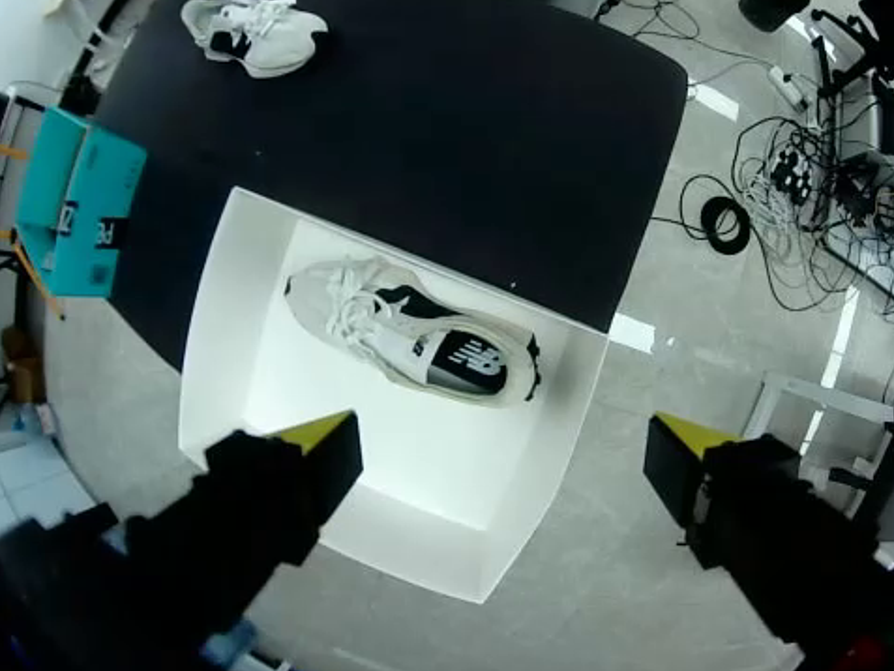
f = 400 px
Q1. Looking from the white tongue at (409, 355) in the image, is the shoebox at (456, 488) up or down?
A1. down

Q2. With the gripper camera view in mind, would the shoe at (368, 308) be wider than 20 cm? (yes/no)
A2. no

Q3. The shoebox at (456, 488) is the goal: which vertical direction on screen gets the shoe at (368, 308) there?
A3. down

